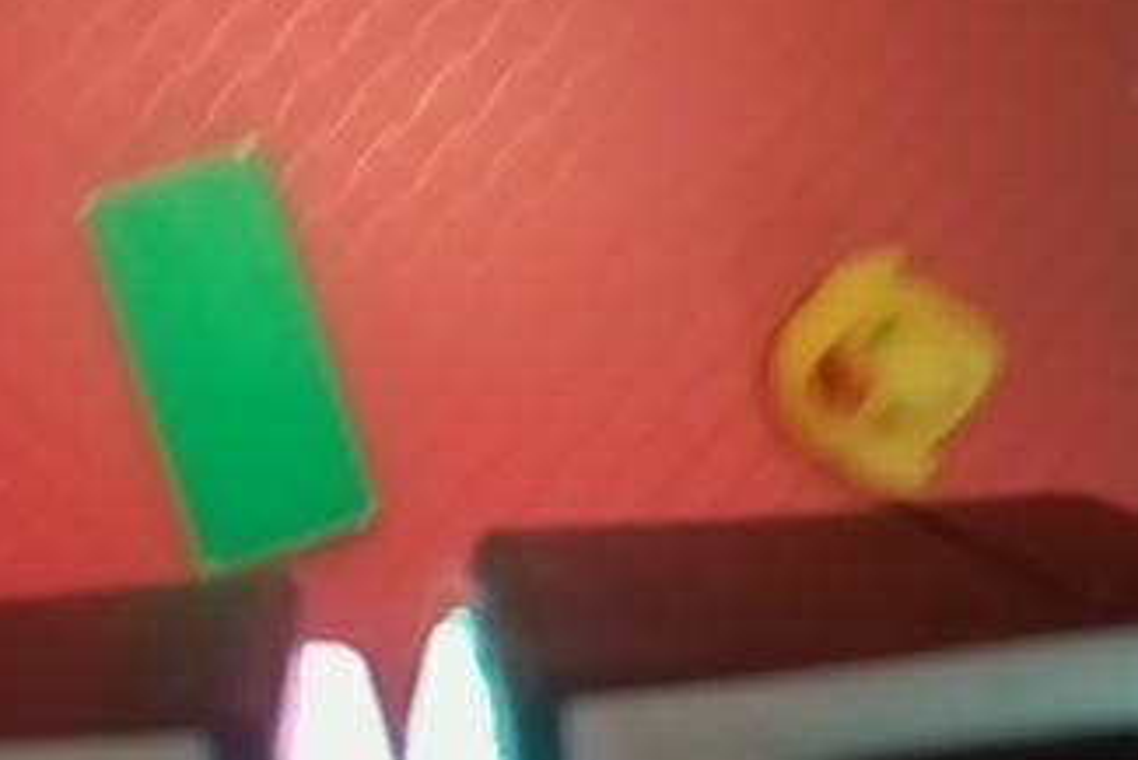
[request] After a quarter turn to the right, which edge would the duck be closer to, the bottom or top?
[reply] bottom
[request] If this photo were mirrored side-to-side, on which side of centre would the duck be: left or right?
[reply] left
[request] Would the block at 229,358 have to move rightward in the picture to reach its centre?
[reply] yes
